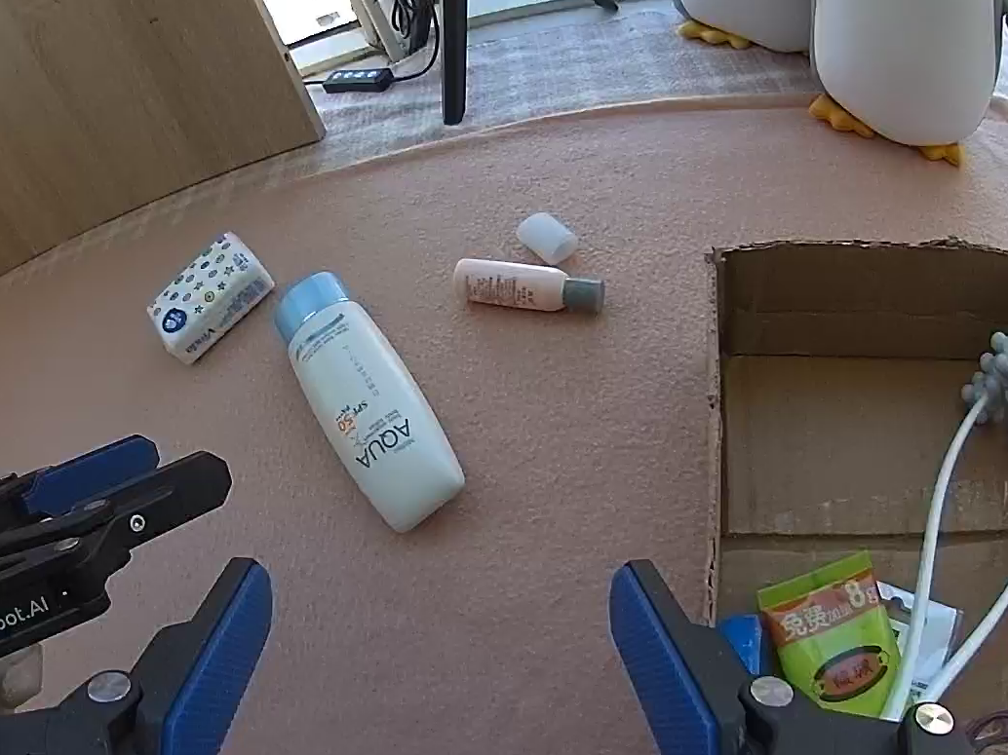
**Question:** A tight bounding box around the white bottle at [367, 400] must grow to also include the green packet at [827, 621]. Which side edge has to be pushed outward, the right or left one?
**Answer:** Right

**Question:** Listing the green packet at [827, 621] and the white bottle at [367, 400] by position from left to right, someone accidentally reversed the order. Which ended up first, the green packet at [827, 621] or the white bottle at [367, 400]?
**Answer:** The green packet

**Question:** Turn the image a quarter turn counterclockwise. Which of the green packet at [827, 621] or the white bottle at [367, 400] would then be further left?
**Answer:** The white bottle

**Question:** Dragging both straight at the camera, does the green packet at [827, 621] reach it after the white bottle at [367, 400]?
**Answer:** No

